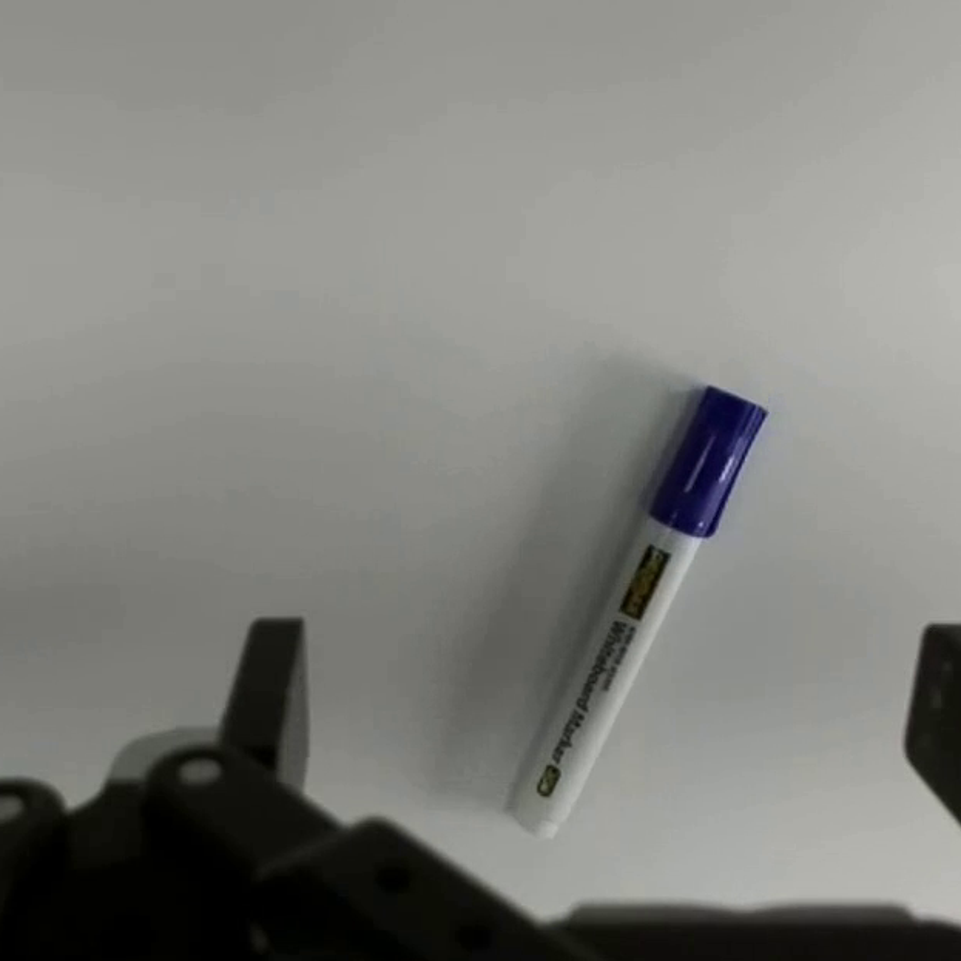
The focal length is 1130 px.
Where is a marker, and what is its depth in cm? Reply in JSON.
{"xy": [696, 486], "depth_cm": 29.6}
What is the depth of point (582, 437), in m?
0.300
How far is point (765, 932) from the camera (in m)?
0.095
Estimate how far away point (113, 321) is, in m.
0.273
